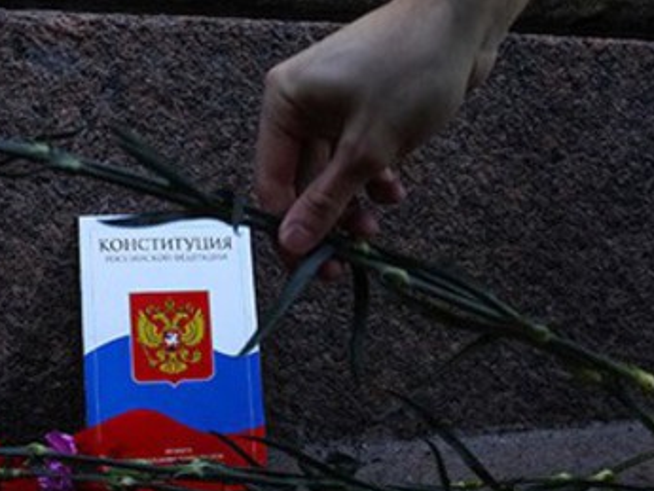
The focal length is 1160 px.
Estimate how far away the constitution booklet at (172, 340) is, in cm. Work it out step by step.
Edge pixels: (172, 221), (172, 458)
Actual size ≈ 25.5 cm
Size in pixels = 458 - 221 = 237 px
Distance from the camera = focal length × actual size / size in pixels = 1160 × 25.5 / 237 = 124.8 cm
